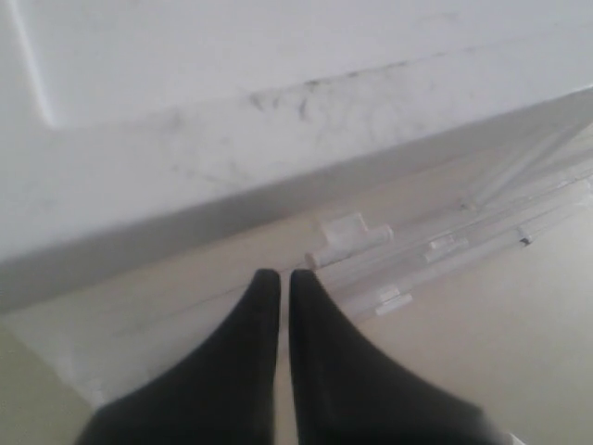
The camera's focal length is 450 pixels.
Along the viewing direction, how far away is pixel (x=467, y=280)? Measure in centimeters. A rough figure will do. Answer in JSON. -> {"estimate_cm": 31}
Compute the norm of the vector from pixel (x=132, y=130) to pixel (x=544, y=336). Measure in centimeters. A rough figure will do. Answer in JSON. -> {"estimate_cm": 32}
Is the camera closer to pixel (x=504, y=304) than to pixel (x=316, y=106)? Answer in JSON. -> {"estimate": false}
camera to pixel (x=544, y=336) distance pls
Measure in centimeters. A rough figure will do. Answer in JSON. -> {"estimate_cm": 30}
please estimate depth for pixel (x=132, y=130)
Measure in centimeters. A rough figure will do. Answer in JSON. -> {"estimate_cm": 6}
